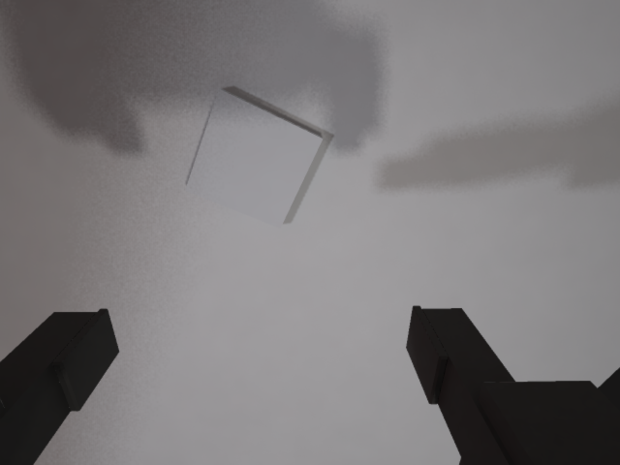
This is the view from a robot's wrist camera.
distance from camera to the spot at (294, 310)? -> 21.6 cm
Estimate the distance from the camera to the spot at (80, 5). -> 14.2 cm
How much distance separates the camera from the tile at (252, 160)? -> 16.8 cm
Identify whichever of the spot at (534, 253) and the spot at (76, 52) lies farther from the camera. -> the spot at (534, 253)
So how far away from us is the spot at (566, 145) in this picture? -> 18.0 cm
What's the camera's distance to the spot at (526, 249)? -> 20.7 cm
